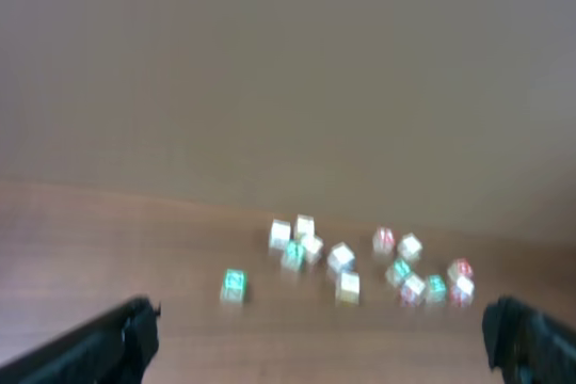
- lateral delta fingertips to the green-faced wooden cube seen at column 234, row 288
a: left by 12.7 cm b: right by 12.7 cm
- a: left by 12.7 cm
- Checking: how far is the green-faced wooden cube seen at column 234, row 288 from my camera right now?
a: 47.4 cm b: 83.2 cm c: 256.4 cm d: 146.1 cm
- a: 47.4 cm
